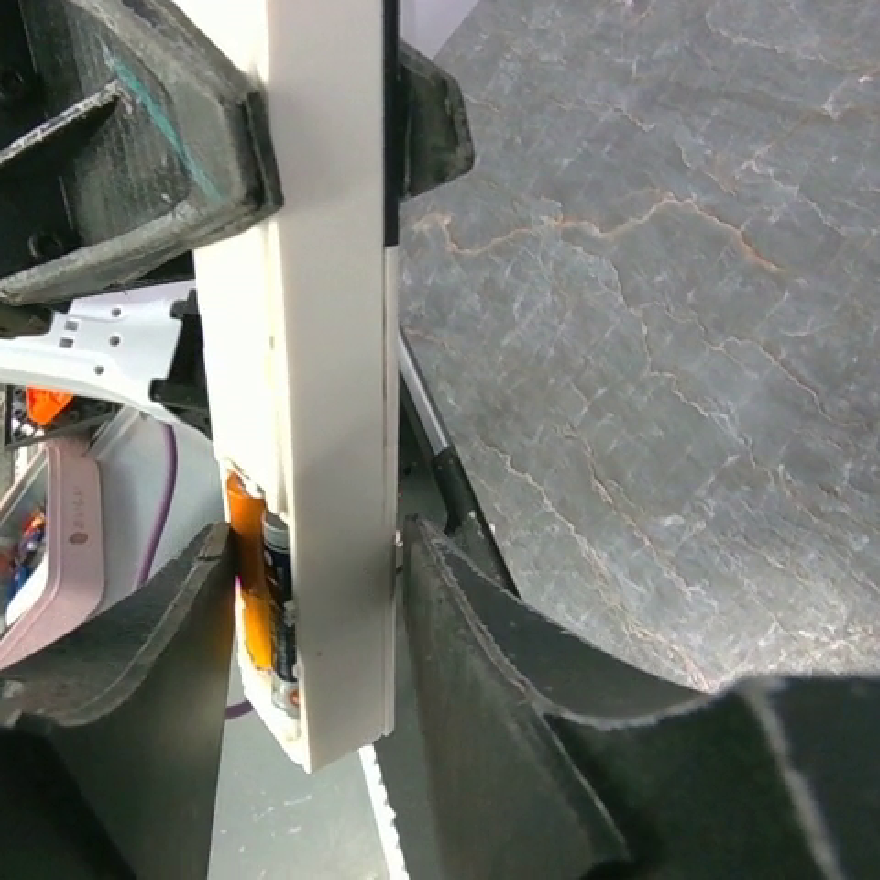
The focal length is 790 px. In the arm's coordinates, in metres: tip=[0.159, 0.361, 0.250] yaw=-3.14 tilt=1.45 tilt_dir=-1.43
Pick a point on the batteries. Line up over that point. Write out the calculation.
Batteries: pixel (261, 583)
Going straight down, the gripper lands at: (318, 533)
Gap right in the picture ≈ -0.005 m
Gap up in the picture ≈ -0.011 m
Picture right, in the arm's axes = (cos(yaw), sin(yaw)) = (cos(-3.14), sin(-3.14)) = (-1.000, -0.002)
Picture up, in the arm's axes = (-sin(yaw), cos(yaw)) = (0.002, -1.000)
Move = gap right × picture right + gap up × picture up = -0.005 × (-1.000, -0.002) + (-0.011) × (0.002, -1.000) = (0.005, 0.011) m
Target = tip + move = (0.159, 0.361) + (0.005, 0.011) = (0.164, 0.372) m
Distance to move = √(0.005² + 0.011²) = 0.012 m
Lined up before the move (within 0.02 m)? 0.012 < 0.02, so yes
